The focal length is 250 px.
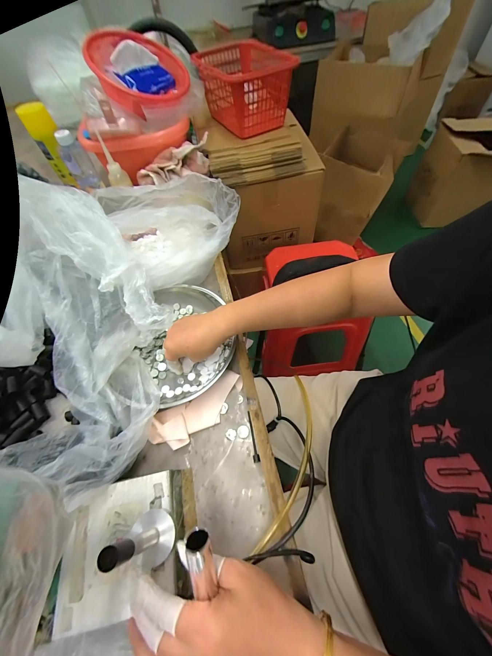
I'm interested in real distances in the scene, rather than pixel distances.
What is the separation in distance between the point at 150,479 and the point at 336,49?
1543 millimetres

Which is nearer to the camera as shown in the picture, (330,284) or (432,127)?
(330,284)

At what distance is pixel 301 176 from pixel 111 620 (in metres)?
0.887

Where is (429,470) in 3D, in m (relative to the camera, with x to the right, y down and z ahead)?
(0.155, 0.121, 0.213)

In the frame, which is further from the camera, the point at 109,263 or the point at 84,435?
the point at 109,263

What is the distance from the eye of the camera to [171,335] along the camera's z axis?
1.194ft

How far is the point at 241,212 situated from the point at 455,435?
2.402ft

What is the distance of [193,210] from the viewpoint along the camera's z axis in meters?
0.476

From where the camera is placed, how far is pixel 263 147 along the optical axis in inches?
25.86

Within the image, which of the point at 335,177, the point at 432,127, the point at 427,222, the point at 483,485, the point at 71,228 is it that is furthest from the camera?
the point at 432,127

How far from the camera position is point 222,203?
47.0 cm

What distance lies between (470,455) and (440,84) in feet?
7.212

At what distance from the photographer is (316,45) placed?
123.1 cm

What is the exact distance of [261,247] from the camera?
0.891 m

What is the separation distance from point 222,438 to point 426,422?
262 millimetres

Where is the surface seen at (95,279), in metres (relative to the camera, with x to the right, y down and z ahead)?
(-0.240, -0.077, 0.402)

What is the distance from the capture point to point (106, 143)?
59.3cm

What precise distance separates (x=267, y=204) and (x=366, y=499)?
734 mm

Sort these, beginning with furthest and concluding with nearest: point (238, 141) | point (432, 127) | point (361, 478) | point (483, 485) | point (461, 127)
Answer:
point (432, 127) → point (461, 127) → point (238, 141) → point (361, 478) → point (483, 485)

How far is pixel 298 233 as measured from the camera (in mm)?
867

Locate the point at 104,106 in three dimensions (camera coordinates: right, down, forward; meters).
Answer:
(-0.287, -0.448, 0.510)

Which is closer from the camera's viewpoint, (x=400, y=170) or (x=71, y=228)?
(x=71, y=228)

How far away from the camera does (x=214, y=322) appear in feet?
1.162
